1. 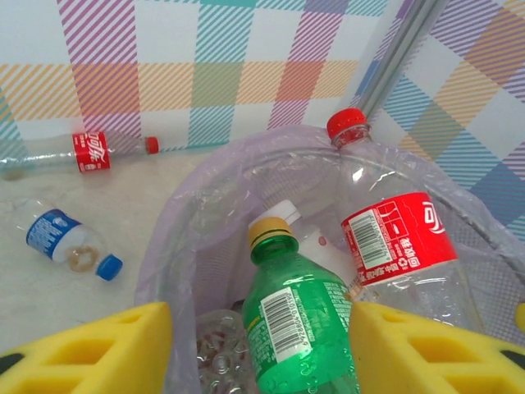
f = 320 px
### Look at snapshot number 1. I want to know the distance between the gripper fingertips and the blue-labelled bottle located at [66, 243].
Approx. 15.4 inches

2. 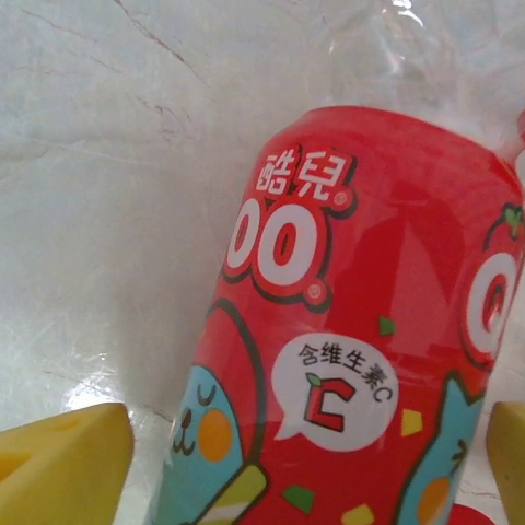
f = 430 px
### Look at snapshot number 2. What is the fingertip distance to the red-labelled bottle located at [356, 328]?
Approx. 1.4 inches

